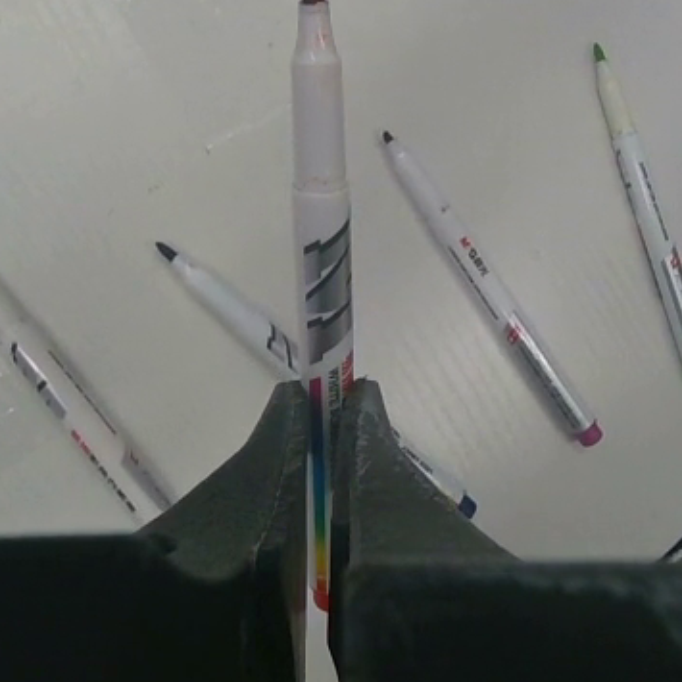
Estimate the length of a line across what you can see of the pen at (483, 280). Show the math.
Physical span: about 13.1 cm
Endpoints: (383, 135), (594, 442)
Span in pixels = sqrt((594 - 383)^2 + (442 - 135)^2) = 373 px
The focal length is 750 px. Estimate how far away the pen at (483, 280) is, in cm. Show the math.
Depth = focal length * physical span / span in pixels = 750 * 13.1 / 373 = 26.3 cm
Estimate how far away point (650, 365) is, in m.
0.28
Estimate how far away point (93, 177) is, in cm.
22.2
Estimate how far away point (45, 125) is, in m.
0.22
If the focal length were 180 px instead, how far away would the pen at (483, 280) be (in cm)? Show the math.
Depth = focal length * physical span / span in pixels = 180 * 13.1 / 373 = 6.3 cm
